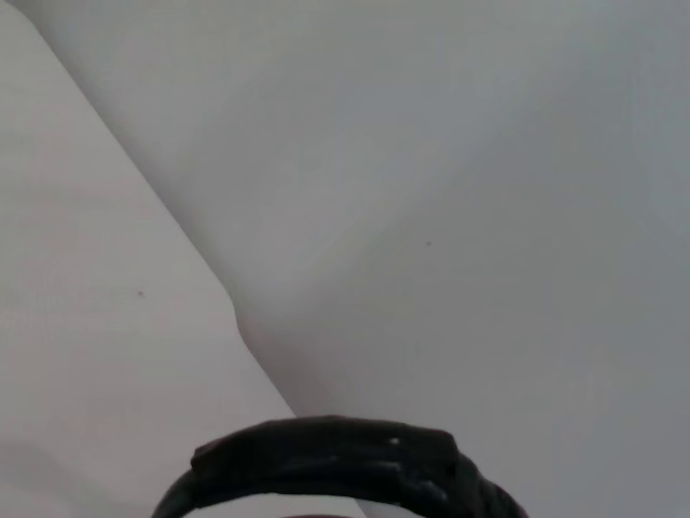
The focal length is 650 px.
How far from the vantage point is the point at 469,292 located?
1.480ft

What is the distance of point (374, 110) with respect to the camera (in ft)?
1.597

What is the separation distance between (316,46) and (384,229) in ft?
0.507

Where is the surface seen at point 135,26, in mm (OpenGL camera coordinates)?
(-199, 214, -603)

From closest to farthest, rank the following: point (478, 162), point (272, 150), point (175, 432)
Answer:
1. point (175, 432)
2. point (478, 162)
3. point (272, 150)

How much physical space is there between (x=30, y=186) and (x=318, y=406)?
10.20 inches

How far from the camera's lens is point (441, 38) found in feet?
1.513

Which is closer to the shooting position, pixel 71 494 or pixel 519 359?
pixel 71 494

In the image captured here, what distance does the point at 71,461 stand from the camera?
1.020 feet

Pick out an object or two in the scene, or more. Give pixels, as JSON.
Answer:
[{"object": "handle", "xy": [334, 464]}]

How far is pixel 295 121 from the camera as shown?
0.520m

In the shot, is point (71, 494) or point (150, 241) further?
point (150, 241)

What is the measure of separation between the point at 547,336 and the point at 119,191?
13.62 inches

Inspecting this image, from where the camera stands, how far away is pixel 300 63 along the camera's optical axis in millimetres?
518

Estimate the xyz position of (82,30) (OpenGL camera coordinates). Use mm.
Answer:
(-261, 222, -638)

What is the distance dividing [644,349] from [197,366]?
282 millimetres

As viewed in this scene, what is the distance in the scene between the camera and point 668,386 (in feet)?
1.288

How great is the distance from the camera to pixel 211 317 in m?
0.491
